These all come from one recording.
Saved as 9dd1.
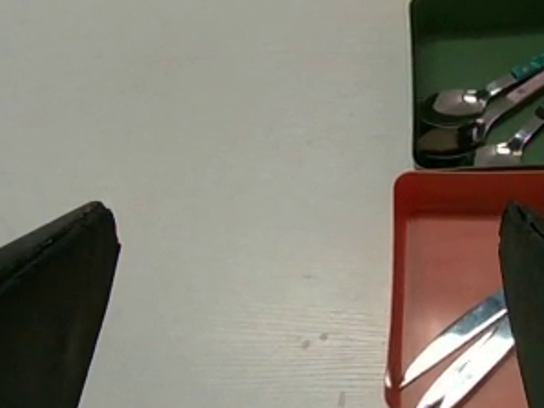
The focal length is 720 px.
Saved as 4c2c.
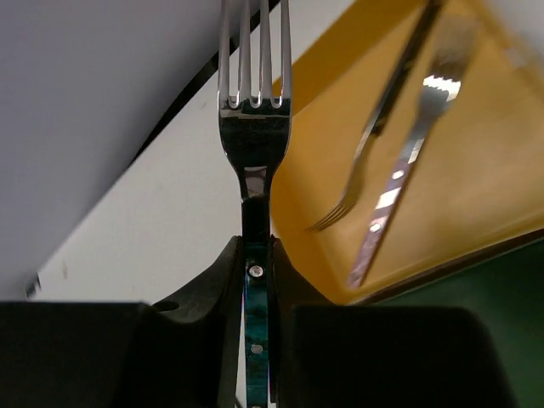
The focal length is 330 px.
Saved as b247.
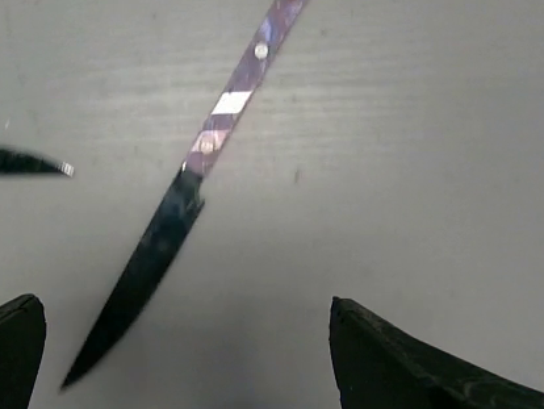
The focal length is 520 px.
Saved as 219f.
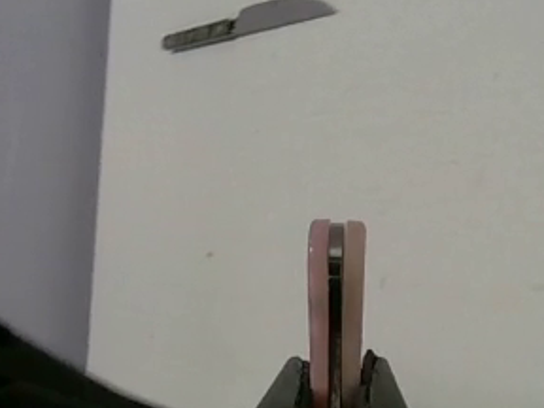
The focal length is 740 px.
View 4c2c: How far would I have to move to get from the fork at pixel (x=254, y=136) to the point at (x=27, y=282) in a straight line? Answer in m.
~0.904 meters.
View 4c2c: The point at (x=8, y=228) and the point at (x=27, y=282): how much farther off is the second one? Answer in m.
~0.239 meters.
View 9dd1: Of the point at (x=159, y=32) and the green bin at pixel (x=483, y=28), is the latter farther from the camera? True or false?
False.
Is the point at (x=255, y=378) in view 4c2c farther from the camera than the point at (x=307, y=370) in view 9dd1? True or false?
False.
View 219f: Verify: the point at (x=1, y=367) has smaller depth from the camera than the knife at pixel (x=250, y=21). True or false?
True.
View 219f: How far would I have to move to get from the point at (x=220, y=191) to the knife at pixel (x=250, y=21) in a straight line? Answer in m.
~0.121 meters.
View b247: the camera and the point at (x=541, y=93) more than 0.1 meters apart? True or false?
True.
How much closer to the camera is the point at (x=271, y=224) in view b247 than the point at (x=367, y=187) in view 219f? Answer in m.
0.178 meters.
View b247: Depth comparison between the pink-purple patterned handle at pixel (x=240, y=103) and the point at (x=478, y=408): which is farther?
The pink-purple patterned handle at pixel (x=240, y=103).
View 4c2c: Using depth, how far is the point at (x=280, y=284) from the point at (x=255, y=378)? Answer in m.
~0.048 meters.
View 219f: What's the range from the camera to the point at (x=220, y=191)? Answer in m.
~0.558 meters.
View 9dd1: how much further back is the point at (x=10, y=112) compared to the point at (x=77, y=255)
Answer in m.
~0.622 meters.
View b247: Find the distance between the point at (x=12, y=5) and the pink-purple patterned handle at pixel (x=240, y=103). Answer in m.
~0.108 meters.
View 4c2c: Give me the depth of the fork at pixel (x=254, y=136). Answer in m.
~0.115 meters.
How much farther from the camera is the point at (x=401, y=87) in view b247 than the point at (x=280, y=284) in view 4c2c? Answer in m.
0.147 meters.
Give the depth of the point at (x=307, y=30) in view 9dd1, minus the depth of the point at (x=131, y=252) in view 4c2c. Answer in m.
0.194 meters.
